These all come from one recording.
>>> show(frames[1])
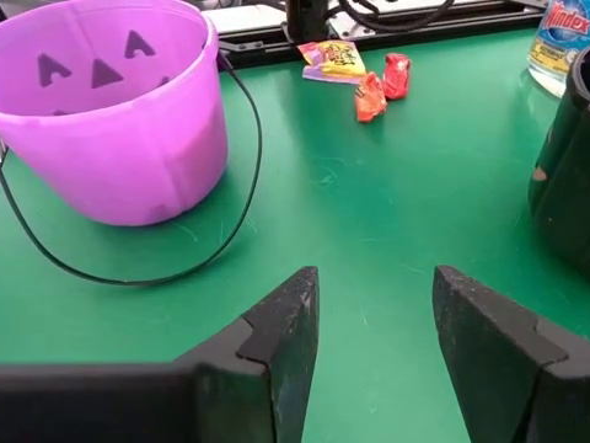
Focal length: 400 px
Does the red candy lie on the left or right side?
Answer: Right.
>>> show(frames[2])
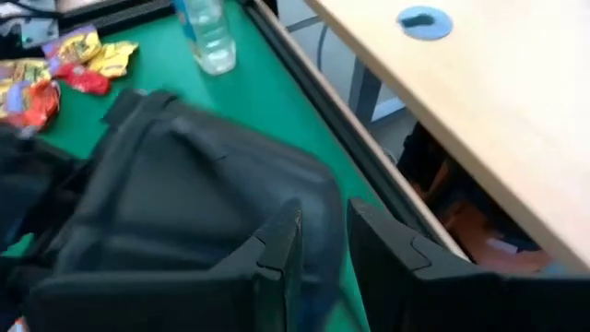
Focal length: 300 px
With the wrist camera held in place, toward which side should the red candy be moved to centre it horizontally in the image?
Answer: Right.
